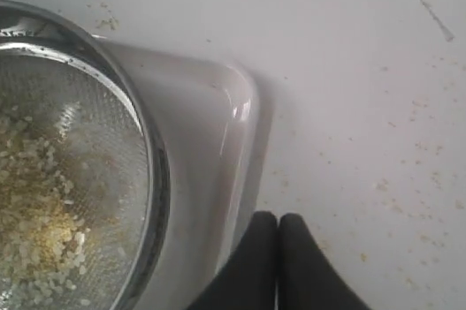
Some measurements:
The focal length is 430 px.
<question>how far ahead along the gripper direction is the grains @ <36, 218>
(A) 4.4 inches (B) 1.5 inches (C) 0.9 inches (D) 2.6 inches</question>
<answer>A</answer>
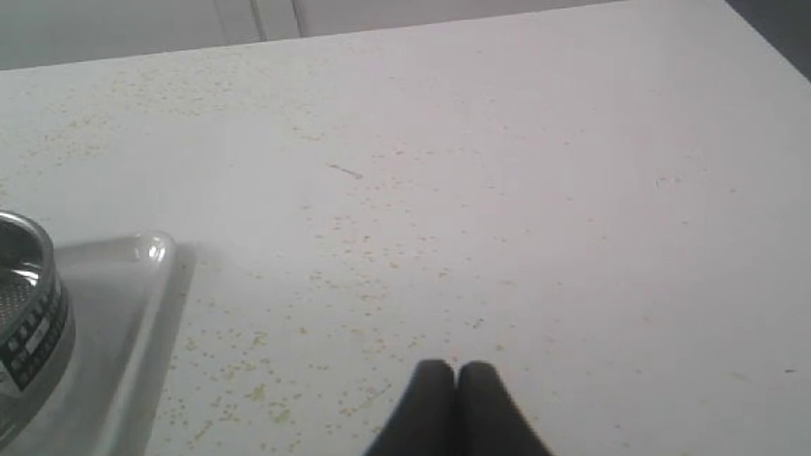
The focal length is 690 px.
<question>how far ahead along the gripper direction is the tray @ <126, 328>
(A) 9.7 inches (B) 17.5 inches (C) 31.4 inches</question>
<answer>A</answer>
